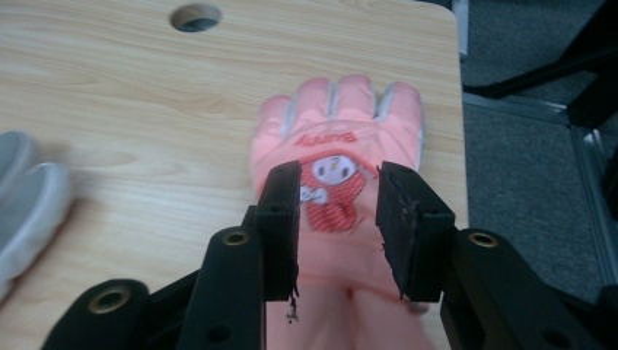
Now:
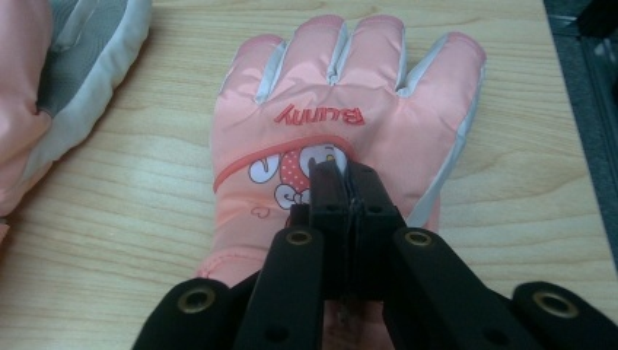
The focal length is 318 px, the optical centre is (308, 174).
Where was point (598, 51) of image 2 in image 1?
[587, 141]
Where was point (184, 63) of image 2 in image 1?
[99, 245]
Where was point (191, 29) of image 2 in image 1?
[117, 203]
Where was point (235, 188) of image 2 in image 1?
out of view
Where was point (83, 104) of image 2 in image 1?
out of view
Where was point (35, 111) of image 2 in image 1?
out of view
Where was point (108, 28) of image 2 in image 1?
[17, 225]
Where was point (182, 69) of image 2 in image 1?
[96, 252]
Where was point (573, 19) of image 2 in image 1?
[563, 107]
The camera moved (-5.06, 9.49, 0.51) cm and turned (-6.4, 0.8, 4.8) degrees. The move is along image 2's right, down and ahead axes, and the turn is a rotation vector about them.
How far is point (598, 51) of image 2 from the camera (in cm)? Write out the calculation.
In image 1: (587, 141)
Lens distortion: small
With the camera's turn undone = (587, 141) rotated by (6.4, -0.8, -4.8) degrees = (580, 82)
Parallax in y = 82 − 51 = 31 px
Pixels from centre = 82 − 174 = -92 px
Depth = (focal length × move down − pixels from centre × move ahead) ÷ parallax = (318 × 9.49 − (-92) × 0.51) ÷ 31 = (3017.82 − (-46.92)) ÷ 31 = 3064.74 ÷ 31 = 98.9 cm
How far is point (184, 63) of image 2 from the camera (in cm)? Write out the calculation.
In image 1: (99, 245)
Lens distortion: small
With the camera's turn undone = (99, 245) rotated by (6.4, -0.8, -4.8) degrees = (102, 226)
Parallax in y = 226 − 63 = 163 px
Pixels from centre = 226 − 174 = 52 px
Depth = (focal length × move down − pixels from centre × move ahead) ÷ parallax = (318 × 9.49 − 52 × 0.51) ÷ 163 = (3017.82 − 26.52) ÷ 163 = 2991.3 ÷ 163 = 18.4 cm
